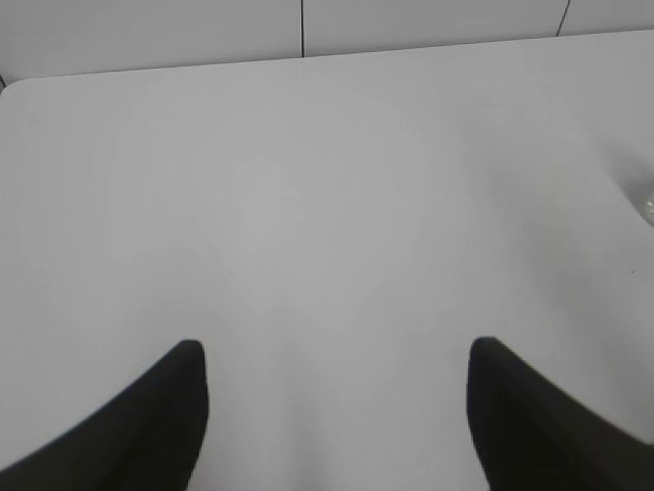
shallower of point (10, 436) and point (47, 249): point (10, 436)
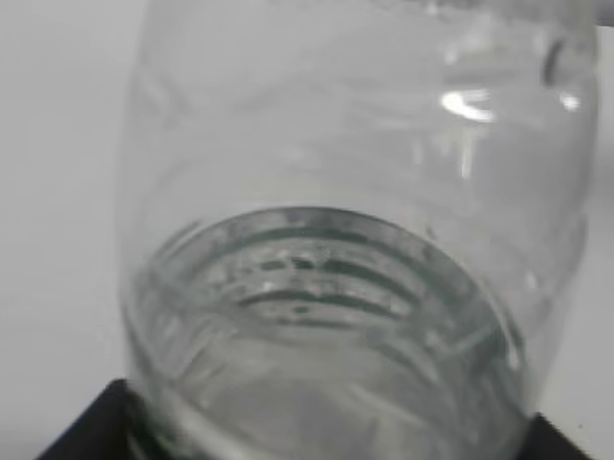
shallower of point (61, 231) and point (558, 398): point (558, 398)
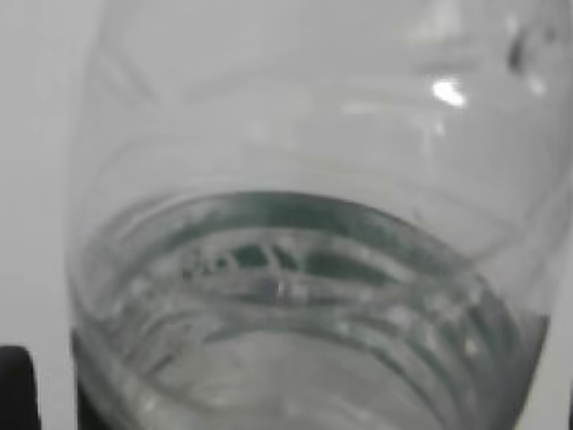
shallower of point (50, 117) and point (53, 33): point (50, 117)
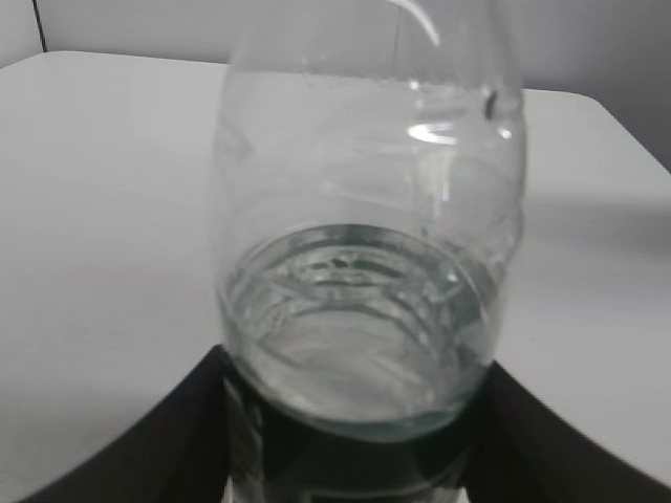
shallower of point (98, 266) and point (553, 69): point (98, 266)
